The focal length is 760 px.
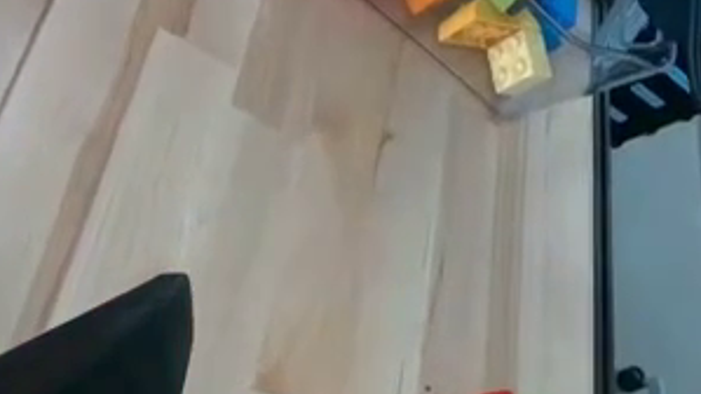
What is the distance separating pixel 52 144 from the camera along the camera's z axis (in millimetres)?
304

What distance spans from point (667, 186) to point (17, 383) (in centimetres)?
238.2

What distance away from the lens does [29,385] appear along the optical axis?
7.4cm

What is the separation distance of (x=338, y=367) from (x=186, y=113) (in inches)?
5.31

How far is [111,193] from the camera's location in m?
0.312

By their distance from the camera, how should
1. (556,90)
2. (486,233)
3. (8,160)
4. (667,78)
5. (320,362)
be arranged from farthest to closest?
(667,78)
(556,90)
(486,233)
(320,362)
(8,160)

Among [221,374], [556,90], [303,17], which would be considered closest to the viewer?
[221,374]

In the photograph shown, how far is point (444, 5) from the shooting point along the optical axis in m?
0.459

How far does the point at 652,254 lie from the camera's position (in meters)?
2.087

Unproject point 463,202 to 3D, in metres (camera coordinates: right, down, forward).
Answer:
(0.066, 0.003, 0.440)

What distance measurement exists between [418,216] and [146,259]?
0.517 ft

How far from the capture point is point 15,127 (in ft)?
0.973

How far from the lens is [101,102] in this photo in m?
0.322

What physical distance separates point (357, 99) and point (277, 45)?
5.3cm

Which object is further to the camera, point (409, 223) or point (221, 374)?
point (409, 223)

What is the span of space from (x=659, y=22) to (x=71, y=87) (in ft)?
0.936

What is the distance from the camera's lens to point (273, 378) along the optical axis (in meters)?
0.333

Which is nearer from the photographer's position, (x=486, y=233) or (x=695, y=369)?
(x=486, y=233)

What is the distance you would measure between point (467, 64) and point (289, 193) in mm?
172

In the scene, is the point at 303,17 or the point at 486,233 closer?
the point at 303,17

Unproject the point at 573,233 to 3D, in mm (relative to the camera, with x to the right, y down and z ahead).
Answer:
(148, 24, 496)

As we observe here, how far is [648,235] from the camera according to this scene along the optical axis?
209.9cm

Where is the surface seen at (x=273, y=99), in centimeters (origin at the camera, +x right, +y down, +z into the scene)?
(-3.8, -4.8, 37.8)
